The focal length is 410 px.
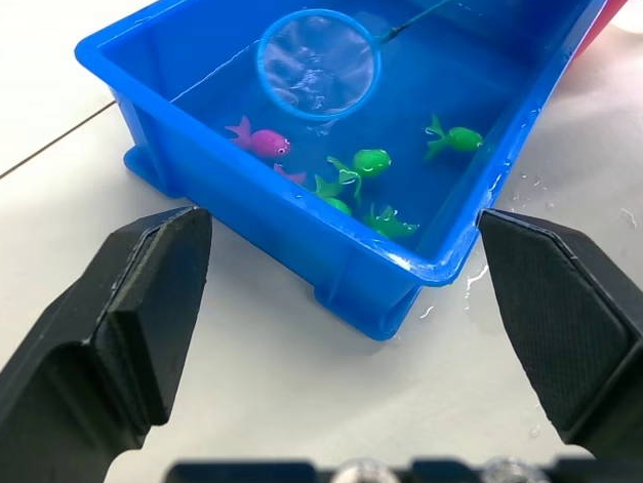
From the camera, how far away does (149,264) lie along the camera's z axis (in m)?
0.065

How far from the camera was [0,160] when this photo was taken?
0.820 ft

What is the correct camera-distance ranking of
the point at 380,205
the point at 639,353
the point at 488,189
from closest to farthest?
the point at 639,353, the point at 488,189, the point at 380,205

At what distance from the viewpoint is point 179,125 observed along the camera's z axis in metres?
0.166

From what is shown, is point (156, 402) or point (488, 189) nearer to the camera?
point (156, 402)

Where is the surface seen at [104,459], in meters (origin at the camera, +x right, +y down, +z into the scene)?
(-0.034, 0.035, 0.062)

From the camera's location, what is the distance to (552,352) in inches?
2.79

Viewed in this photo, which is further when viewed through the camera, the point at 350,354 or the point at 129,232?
the point at 350,354

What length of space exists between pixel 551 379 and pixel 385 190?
0.586 feet

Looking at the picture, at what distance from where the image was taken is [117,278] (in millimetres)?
62

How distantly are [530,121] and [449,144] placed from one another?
2.89 inches

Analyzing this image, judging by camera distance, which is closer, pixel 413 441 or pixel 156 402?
pixel 156 402

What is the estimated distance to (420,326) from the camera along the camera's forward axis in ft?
0.732

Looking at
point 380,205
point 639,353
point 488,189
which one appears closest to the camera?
point 639,353

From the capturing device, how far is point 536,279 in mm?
75

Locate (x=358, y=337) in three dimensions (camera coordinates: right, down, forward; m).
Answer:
(0.020, 0.052, 0.216)

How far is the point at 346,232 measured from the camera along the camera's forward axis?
15.3 centimetres

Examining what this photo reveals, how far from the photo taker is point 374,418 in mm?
198

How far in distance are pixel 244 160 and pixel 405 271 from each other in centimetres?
7.8

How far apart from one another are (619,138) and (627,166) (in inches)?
1.28

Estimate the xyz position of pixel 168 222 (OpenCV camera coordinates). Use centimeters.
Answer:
(-2.9, -0.4, 7.6)

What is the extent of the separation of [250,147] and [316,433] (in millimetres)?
162

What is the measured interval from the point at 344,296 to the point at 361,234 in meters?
0.065
